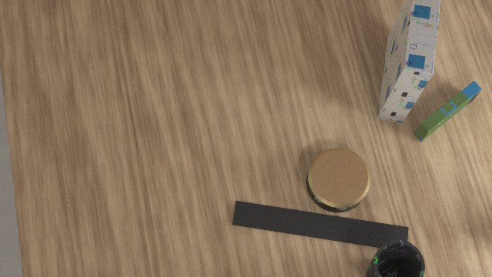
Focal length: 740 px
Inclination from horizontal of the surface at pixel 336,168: 0 degrees
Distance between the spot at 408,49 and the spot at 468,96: 6.6 inches
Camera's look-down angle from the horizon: 70 degrees
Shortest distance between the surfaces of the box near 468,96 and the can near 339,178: 3.7 inches
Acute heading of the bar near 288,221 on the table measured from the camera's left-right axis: 9 degrees
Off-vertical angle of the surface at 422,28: 90 degrees
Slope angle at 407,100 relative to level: 90 degrees
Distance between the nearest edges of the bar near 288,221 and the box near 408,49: 6.0 inches
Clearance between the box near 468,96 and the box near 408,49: 0.9 inches
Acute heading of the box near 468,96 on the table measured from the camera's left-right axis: 39 degrees
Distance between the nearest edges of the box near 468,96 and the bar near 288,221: 5.0 inches
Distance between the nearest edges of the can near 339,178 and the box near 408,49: 2.9 inches
